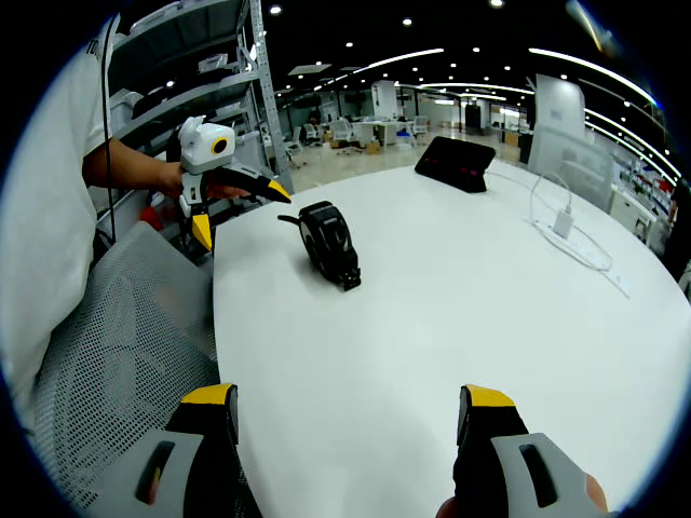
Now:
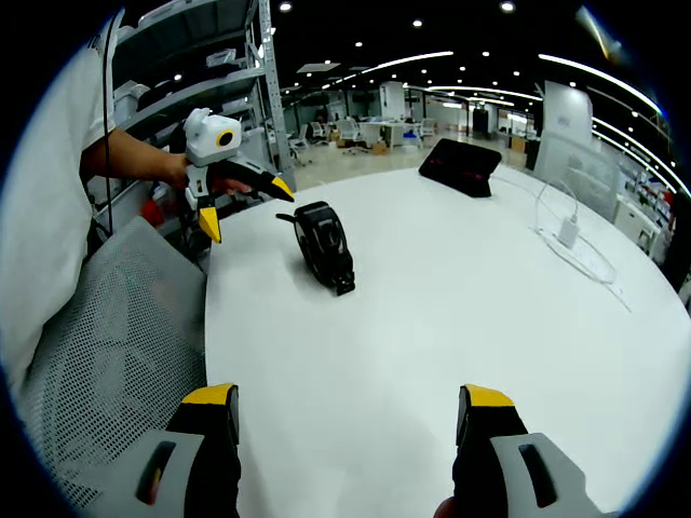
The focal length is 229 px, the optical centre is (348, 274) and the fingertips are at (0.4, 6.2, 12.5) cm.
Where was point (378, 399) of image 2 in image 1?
[379, 399]
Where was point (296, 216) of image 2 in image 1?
[301, 216]
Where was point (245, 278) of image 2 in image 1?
[250, 279]
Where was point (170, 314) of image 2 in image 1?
[177, 317]
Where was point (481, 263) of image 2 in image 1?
[480, 256]
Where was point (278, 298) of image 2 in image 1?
[282, 297]
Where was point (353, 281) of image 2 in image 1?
[359, 276]
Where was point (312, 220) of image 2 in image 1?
[317, 219]
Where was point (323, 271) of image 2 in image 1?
[329, 268]
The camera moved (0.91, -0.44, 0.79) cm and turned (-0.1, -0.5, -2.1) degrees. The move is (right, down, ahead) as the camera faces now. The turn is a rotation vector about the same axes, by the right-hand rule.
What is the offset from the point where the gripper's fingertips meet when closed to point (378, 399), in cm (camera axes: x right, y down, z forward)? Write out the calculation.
In image 1: (379, 399)
Lens distortion: too large to triangulate
Depth ~ 16.7 cm
Right of the camera ~ 2.4 cm
Down from the camera ~ 10.3 cm
From the fingertips = (right, down, depth) - fingertips = (2.4, 10.3, 16.7) - (0.4, 6.2, 12.5) = (2.0, 4.1, 4.2) cm
If I closed now, would that point be between the fingertips? no
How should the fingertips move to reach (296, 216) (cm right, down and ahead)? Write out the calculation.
In image 1: (301, 216)
Lens distortion: small
With the camera's turn undone = (301, 216) rotated by (0.1, 0.5, 2.1) degrees = (305, 214)
Parallax in x = 305 - 296 = 9 px, too small to triangulate
Depth ~ 26.7 cm
Right of the camera ~ -6.4 cm
Down from the camera ~ -7.1 cm
From the fingertips = (right, down, depth) - fingertips = (-6.4, -7.1, 26.7) - (0.4, 6.2, 12.5) = (-6.8, -13.3, 14.2) cm
If I closed now, would that point be between the fingertips? no
